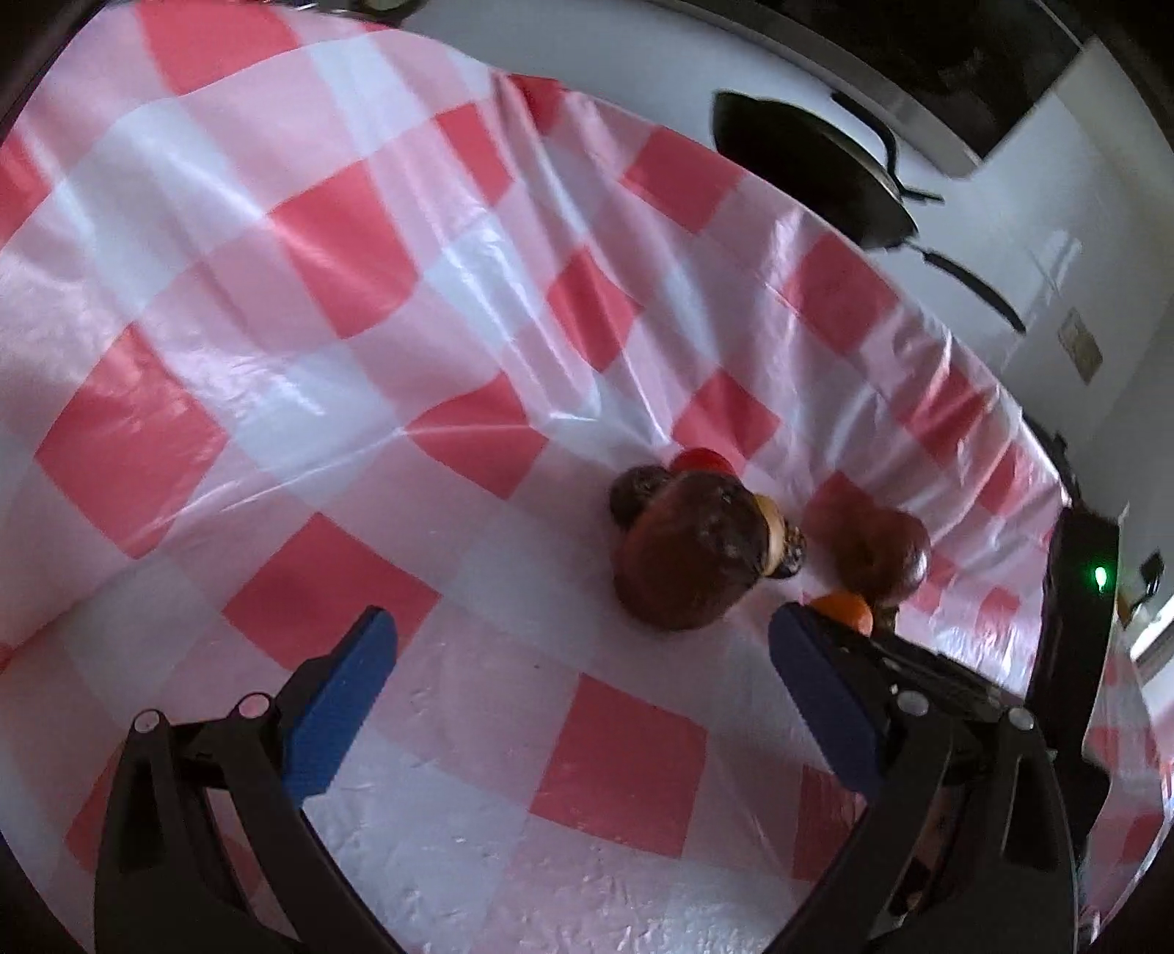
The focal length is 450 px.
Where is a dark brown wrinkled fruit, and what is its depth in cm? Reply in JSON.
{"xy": [690, 555], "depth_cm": 14.9}
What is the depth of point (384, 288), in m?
0.140
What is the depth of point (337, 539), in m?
0.143
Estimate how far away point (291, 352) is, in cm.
12.4
